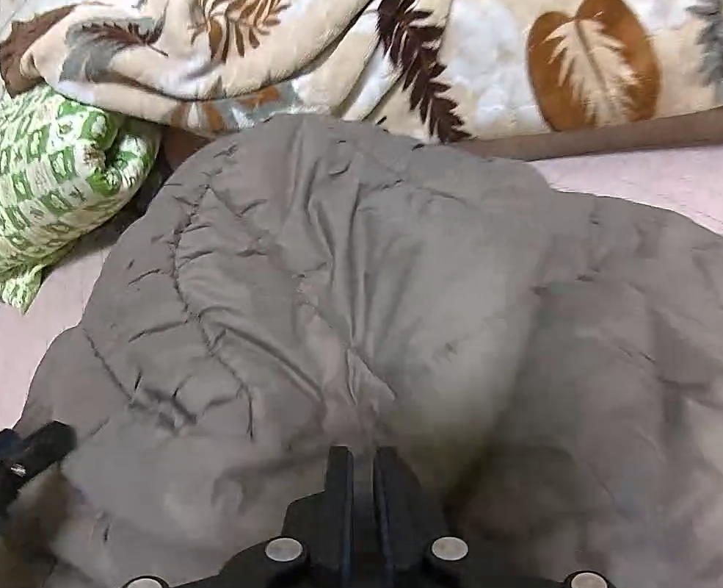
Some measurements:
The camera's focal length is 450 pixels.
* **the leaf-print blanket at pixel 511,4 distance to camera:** 30.0 cm
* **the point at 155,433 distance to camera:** 15.9 cm
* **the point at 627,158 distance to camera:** 32.7 cm
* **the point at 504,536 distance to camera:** 10.9 cm
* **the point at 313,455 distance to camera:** 13.6 cm
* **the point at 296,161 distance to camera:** 22.0 cm
